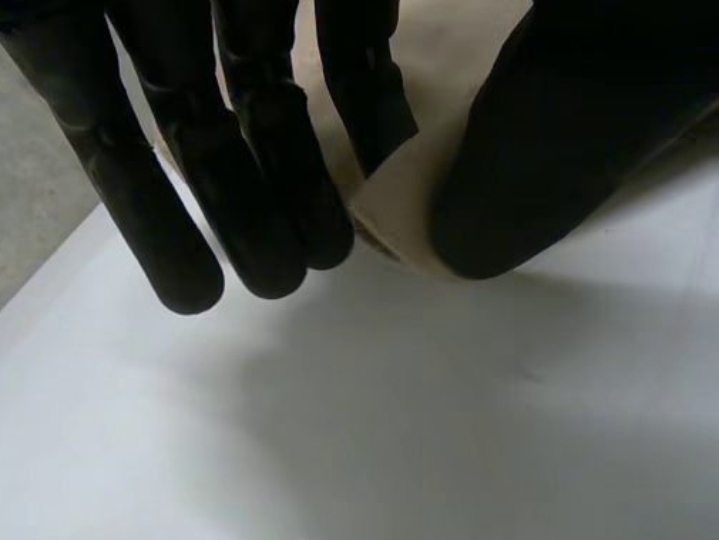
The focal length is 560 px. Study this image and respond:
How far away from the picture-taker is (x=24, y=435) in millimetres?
233

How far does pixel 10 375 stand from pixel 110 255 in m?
0.093

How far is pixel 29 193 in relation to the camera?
50.8 cm

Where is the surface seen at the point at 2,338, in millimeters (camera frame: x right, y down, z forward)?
(-265, 50, 397)

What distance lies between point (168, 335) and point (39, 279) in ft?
1.041

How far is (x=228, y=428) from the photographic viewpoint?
5.98 inches

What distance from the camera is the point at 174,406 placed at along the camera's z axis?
0.175 m

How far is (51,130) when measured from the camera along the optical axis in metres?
0.524

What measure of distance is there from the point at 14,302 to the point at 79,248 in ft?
0.264

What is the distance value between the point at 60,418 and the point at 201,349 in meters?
0.083

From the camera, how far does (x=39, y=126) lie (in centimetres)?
51.6

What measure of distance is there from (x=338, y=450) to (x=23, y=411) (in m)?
0.202

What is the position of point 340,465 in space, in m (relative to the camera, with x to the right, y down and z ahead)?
(-0.004, 0.045, 0.126)

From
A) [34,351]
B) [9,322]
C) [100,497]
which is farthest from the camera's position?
[9,322]

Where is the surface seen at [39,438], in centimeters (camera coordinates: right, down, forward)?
(-13.4, 7.0, 22.3)

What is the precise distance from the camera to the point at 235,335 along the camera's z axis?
7.33 inches

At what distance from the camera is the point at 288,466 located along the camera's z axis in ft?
0.431

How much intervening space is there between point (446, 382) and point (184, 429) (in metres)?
0.082

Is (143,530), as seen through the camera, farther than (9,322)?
No

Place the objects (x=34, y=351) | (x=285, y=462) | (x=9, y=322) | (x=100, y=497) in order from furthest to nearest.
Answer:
(x=9, y=322) > (x=34, y=351) > (x=100, y=497) > (x=285, y=462)

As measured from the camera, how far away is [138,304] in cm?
25.9

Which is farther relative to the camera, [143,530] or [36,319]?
[36,319]

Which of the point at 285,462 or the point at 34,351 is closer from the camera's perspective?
the point at 285,462
